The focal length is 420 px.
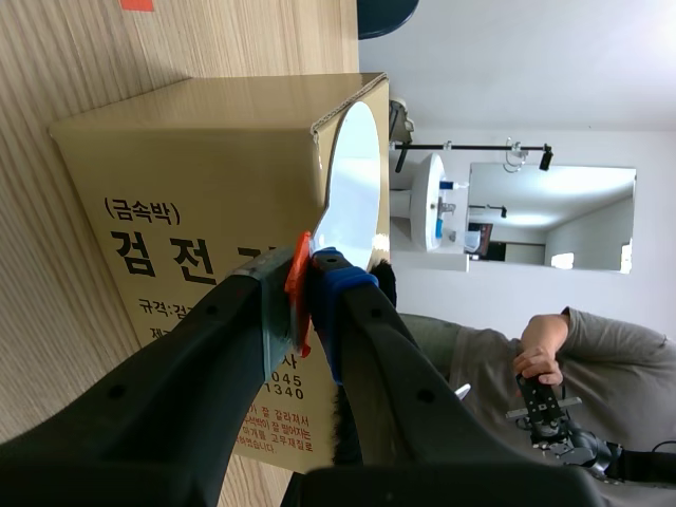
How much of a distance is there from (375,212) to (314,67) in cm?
25.5

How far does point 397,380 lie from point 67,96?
0.161m

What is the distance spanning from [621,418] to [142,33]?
3.473 feet

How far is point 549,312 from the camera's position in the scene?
2.346m

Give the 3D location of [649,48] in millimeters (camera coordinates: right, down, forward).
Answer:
(1162, -775, 1552)

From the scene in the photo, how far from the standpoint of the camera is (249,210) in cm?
13.1

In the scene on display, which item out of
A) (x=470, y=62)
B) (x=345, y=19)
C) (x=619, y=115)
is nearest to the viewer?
(x=345, y=19)

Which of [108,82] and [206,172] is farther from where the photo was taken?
[108,82]

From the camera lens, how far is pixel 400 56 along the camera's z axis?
1785 millimetres

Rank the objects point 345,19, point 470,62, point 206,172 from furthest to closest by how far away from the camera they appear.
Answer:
point 470,62 → point 345,19 → point 206,172

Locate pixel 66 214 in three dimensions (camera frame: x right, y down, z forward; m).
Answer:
(-0.105, -0.014, 0.154)

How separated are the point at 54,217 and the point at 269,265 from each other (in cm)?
10.6

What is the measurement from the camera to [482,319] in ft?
8.026

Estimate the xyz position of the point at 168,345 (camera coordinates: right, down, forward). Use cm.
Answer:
(-3.0, 1.6, 6.9)

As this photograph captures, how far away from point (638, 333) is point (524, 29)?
1.189 metres

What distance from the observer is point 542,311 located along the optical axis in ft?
7.736

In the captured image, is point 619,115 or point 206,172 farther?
point 619,115

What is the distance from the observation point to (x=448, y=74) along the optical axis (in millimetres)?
1901

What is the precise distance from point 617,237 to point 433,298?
3.586 ft

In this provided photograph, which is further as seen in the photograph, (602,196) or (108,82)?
(602,196)

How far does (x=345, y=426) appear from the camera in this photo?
168 millimetres

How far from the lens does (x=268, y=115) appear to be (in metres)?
0.128

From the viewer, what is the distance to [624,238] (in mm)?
2280
